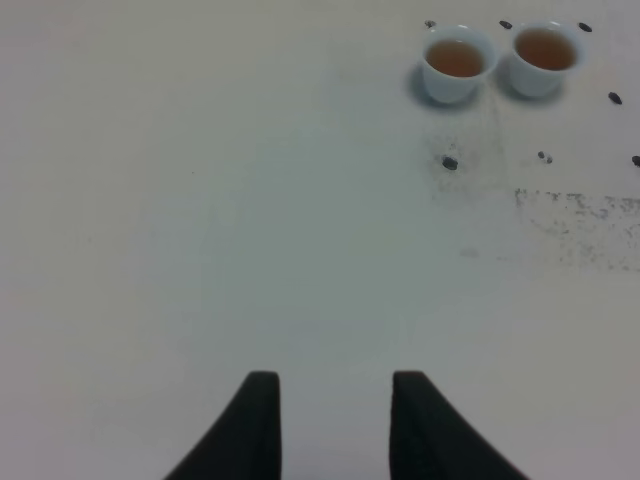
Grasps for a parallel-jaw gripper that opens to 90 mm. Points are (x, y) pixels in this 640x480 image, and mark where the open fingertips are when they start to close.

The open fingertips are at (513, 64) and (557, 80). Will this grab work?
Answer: No

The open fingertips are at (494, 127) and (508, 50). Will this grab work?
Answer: No

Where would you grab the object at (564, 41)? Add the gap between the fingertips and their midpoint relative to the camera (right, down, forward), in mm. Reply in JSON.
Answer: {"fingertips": [[488, 52], [583, 92]], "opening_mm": 79, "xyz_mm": [164, -134, 478]}

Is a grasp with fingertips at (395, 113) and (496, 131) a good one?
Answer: No

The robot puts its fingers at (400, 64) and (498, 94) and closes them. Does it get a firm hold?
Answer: Yes

